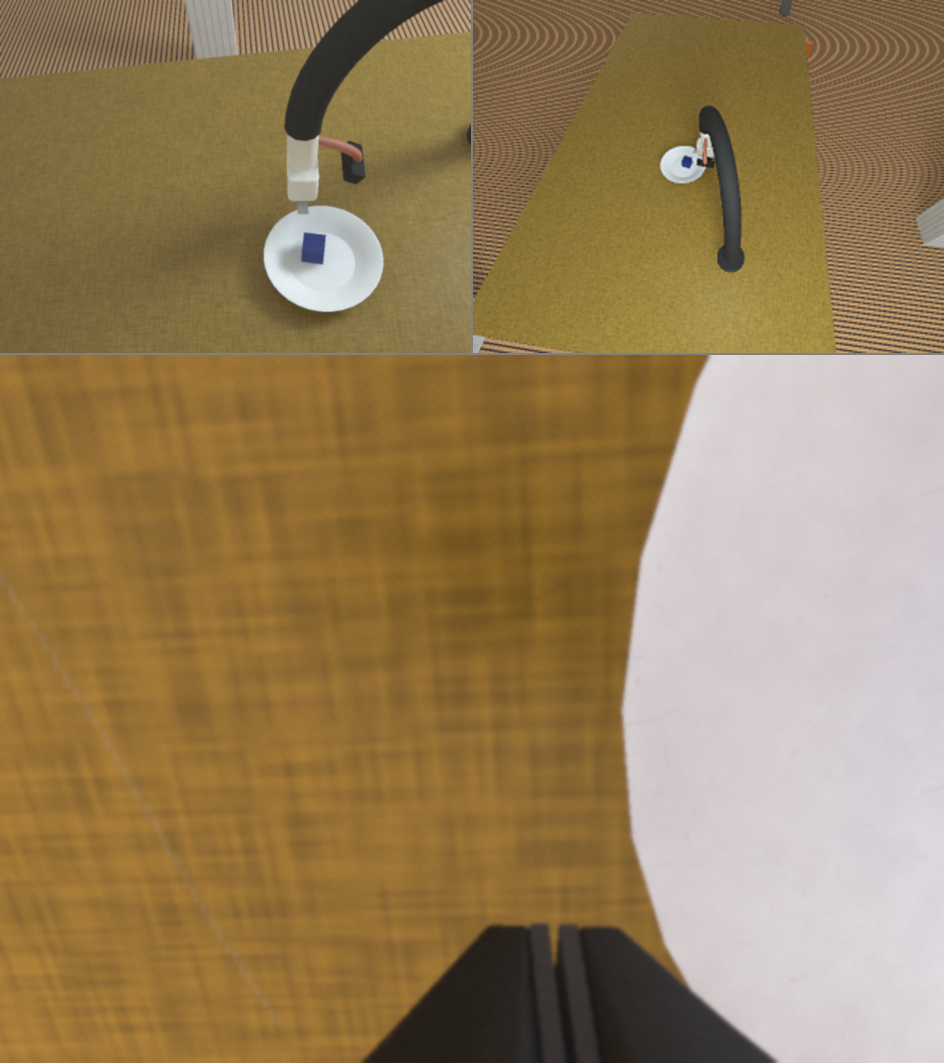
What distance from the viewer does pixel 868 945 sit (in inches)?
4.72

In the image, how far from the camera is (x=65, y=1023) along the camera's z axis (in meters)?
0.15

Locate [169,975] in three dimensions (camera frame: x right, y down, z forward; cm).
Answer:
(-4.7, 4.1, 14.5)

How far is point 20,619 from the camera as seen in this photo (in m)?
0.12

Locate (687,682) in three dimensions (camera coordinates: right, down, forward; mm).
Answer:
(21, -3, 95)

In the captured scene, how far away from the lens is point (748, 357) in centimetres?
7.8

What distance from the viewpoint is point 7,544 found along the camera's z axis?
0.11m

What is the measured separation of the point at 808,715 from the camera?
0.11 m

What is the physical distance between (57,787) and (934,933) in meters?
0.12

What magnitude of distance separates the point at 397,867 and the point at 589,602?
0.05 meters

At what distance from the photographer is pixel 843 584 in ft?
0.33

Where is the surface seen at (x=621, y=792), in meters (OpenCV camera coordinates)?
(0.019, 0.011, 0.127)

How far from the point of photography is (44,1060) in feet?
0.51

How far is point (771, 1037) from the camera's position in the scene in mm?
116

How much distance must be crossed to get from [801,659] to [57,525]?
0.281 ft
